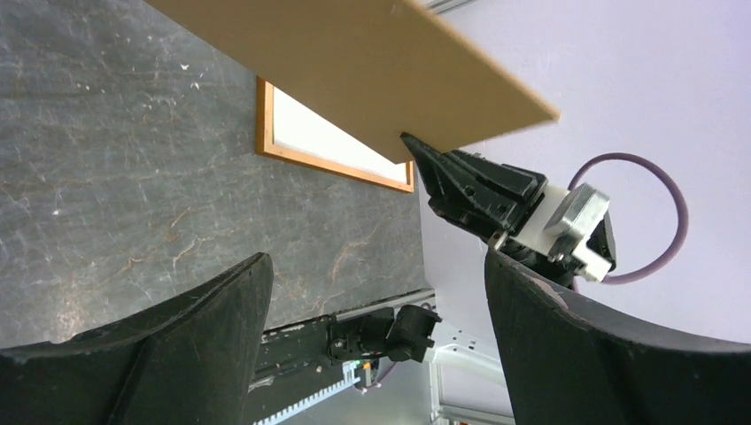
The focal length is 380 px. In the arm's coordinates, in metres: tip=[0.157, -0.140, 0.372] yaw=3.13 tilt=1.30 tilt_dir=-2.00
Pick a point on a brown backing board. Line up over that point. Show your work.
Brown backing board: pixel (366, 57)
Where the gripper would land: (58, 280)
Gap right in the image ≈ 0.071 m
Gap up in the image ≈ 0.149 m
Image right, in the arm's axes = (cos(yaw), sin(yaw)) = (cos(3.13), sin(3.13)) = (-1.000, 0.012)
Image up, in the arm's axes = (-sin(yaw), cos(yaw)) = (-0.012, -1.000)
Move = gap right × image right + gap up × image up = 0.071 × (-1.000, 0.012) + 0.149 × (-0.012, -1.000) = (-0.073, -0.148) m
Goal = tip + move = (0.157, -0.140) + (-0.073, -0.148) = (0.084, -0.288) m
Length of the move = √((-0.073)² + (-0.148)²) = 0.165 m
Lined up before moving (within 0.02 m)? 0.165 ≥ 0.02, so no
